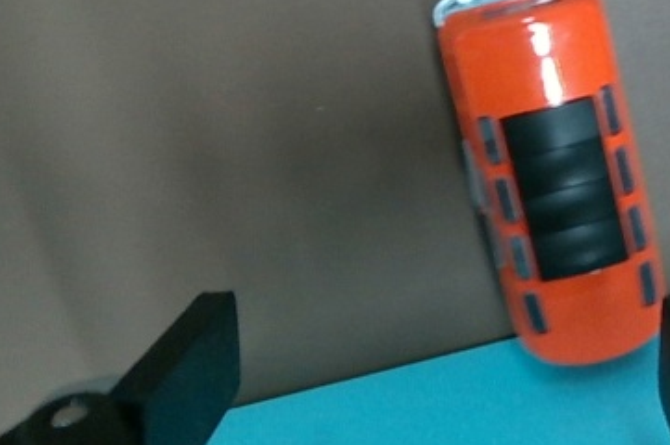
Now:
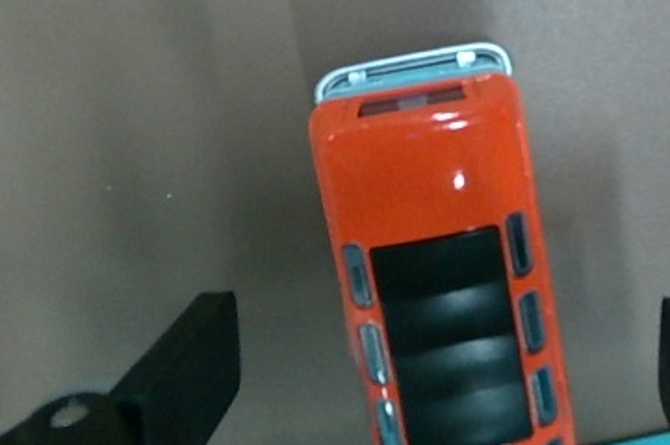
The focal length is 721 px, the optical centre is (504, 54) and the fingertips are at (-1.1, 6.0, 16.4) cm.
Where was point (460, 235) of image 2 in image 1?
[565, 105]
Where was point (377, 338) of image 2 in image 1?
[509, 186]
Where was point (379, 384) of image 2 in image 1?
[512, 222]
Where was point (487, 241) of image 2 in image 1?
[585, 109]
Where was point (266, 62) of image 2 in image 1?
out of view
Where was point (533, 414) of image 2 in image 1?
[628, 242]
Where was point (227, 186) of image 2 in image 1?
[365, 96]
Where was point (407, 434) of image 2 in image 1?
[536, 259]
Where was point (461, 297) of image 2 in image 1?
[567, 153]
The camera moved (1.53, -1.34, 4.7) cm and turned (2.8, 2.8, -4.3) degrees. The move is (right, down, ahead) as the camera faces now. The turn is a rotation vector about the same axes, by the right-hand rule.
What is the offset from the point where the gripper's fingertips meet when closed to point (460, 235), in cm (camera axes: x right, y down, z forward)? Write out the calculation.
In image 1: (565, 105)
Lens distortion: small
With the camera's turn undone = (565, 105) rotated by (-2.8, -2.8, 4.3) degrees = (525, 143)
Parallax in y = 143 - 235 = -92 px
Pixels from centre = 143 - 54 = 89 px
Depth = (focal length × move down - pixels from centre × move ahead) / parallax = (721 × (-1.34) - 89 × 4.7) / (-92) = (-966.14 - 418.3) / (-92) = -1384.44 / (-92) = 15.0 cm
Right of the camera = (x - centre x) × depth / focal length = (460 - 504) × 15.0 / 721 = -0.9 cm
Down from the camera = (y - centre y) × depth / focal length = (235 - 54) × 15.0 / 721 = 3.8 cm
From the fingertips = (right, down, depth) - fingertips = (-0.9, 3.8, 15.0) - (-1.1, 6.0, 16.4) = (0.2, -2.2, -1.4) cm
Between the fingers? no
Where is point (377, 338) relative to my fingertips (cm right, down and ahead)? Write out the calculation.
In image 1: (509, 186)
Lens distortion: small
With the camera's turn undone = (509, 186) rotated by (-2.8, -2.8, 4.3) degrees = (462, 222)
Parallax in y = 222 - 338 = -116 px
Pixels from centre = 222 - 54 = 168 px
Depth = (focal length × move down - pixels from centre × move ahead) / parallax = (721 × (-1.34) - 168 × 4.7) / (-116) = (-966.14 - 789.6) / (-116) = -1755.74 / (-116) = 15.1 cm
Right of the camera = (x - centre x) × depth / focal length = (377 - 504) × 15.1 / 721 = -2.7 cm
Down from the camera = (y - centre y) × depth / focal length = (338 - 54) × 15.1 / 721 = 5.9 cm
From the fingertips = (right, down, depth) - fingertips = (-2.7, 5.9, 15.1) - (-1.1, 6.0, 16.4) = (-1.6, -0.1, -1.3) cm
Between the fingers? yes
